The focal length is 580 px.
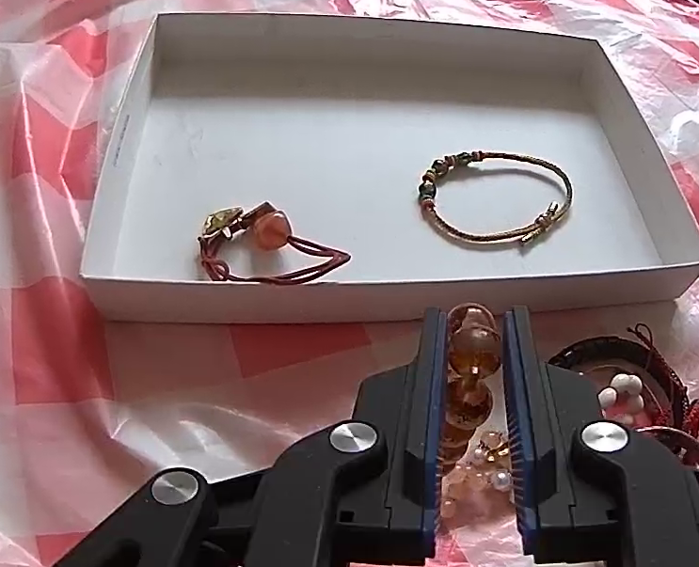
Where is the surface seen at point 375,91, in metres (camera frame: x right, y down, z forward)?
(0.014, -0.114, 0.333)

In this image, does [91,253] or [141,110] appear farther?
[141,110]

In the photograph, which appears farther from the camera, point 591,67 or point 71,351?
point 591,67

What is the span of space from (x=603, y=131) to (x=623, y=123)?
2.0 cm

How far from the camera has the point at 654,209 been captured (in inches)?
11.73

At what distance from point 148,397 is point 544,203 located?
0.225 meters

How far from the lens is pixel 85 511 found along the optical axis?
20.3 cm

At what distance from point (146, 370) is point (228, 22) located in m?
0.207

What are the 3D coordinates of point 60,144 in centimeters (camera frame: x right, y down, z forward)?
(-16.3, -6.8, 28.6)

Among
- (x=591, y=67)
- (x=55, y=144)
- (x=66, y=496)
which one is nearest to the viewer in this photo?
(x=66, y=496)

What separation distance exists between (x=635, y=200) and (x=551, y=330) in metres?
0.114

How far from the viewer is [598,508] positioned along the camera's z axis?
0.070 m

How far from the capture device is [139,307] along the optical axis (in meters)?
0.237

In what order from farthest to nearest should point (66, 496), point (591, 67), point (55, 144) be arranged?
point (591, 67), point (55, 144), point (66, 496)

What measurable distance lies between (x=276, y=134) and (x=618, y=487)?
274mm

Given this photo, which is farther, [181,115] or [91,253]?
[181,115]

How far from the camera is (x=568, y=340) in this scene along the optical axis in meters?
0.260

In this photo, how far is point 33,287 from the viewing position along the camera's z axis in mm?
240

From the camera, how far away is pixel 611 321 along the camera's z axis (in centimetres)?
26.7

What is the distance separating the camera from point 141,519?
0.240 ft

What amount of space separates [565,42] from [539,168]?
9.9 centimetres

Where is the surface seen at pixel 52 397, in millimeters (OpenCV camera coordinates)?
(-129, 53, 223)

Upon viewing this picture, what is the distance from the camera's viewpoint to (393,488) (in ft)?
0.260
